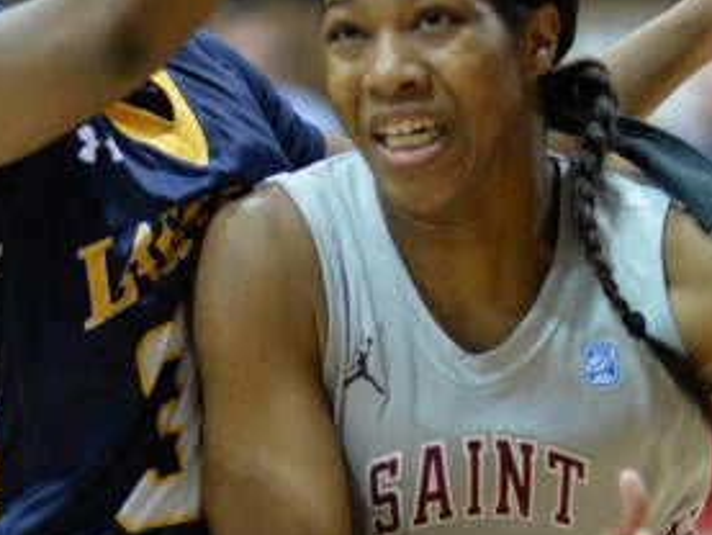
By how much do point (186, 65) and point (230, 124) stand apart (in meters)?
0.13

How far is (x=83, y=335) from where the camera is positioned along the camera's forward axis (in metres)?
5.13

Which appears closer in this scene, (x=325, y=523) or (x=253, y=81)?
(x=325, y=523)

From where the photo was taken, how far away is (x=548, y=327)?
5394mm

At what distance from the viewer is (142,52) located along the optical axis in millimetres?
4525

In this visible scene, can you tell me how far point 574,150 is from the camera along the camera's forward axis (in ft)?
19.6

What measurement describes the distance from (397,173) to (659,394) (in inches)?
19.6

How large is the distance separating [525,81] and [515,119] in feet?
0.17

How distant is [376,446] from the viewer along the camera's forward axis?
17.4 feet

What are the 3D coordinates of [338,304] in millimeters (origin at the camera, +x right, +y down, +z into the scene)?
(-22, 45, 5356)

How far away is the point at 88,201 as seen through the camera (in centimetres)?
519

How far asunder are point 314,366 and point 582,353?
0.33 meters

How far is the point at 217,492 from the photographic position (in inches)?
202

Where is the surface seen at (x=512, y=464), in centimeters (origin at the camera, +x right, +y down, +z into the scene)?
(19, 23, 531)

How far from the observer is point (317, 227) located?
5396 millimetres

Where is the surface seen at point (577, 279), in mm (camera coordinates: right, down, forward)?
(271, 14, 5482)

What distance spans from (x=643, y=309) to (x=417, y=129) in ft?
1.48

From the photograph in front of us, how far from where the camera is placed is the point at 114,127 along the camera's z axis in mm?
5294

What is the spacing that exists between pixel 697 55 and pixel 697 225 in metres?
0.95
